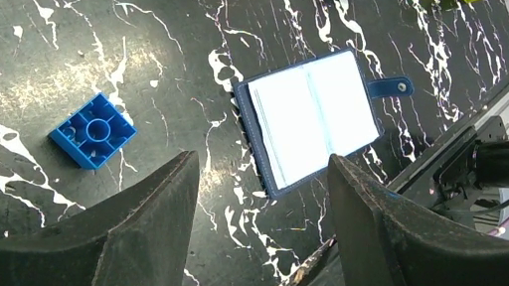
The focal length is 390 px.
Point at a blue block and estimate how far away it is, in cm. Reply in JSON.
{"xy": [96, 131], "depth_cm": 22.8}
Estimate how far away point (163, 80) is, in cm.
29.2
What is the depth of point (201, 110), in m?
0.31
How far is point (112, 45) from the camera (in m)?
0.27
